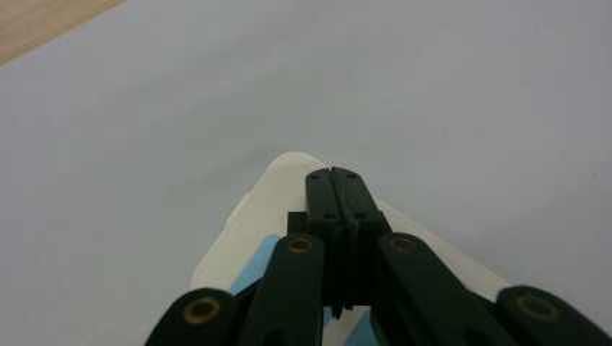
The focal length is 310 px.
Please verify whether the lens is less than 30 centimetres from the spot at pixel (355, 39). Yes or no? Yes.
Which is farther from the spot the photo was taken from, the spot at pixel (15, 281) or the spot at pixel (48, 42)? The spot at pixel (48, 42).
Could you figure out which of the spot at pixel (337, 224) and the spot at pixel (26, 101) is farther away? The spot at pixel (26, 101).
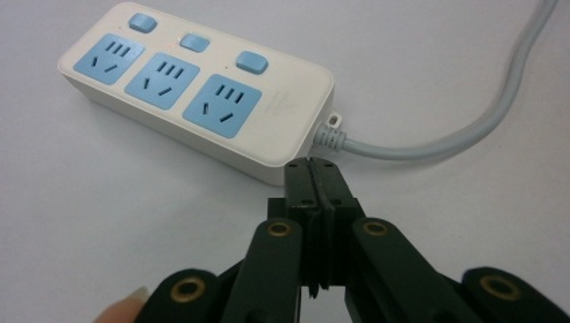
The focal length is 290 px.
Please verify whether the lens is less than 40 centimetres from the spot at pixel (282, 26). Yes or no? Yes.
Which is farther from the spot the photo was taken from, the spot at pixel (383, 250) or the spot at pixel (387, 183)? The spot at pixel (387, 183).
